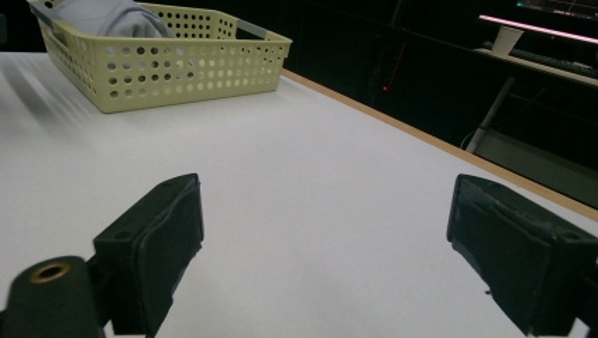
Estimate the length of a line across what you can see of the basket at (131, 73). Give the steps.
Physical size: about 31.2 cm
Edges: (50, 55), (282, 61)
Size in pixels = sqrt((282 - 50)^2 + (61 - 55)^2) = 232 px
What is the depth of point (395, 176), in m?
0.351
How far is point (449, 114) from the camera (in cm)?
171.4
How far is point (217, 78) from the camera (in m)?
0.414
